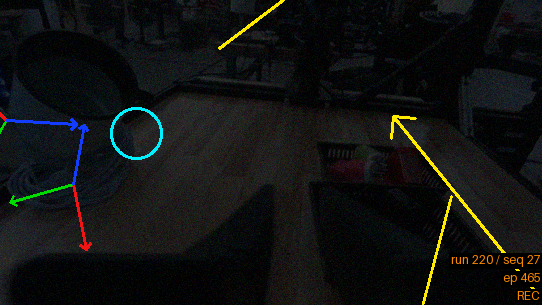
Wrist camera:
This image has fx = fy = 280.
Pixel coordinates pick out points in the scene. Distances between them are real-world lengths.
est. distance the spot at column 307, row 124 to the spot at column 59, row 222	478 millimetres.
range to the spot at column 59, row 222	325 millimetres.
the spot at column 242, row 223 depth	73 millimetres.
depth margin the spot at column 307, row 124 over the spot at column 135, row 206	273 millimetres.
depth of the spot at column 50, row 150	315 millimetres.
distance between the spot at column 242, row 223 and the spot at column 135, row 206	337 millimetres.
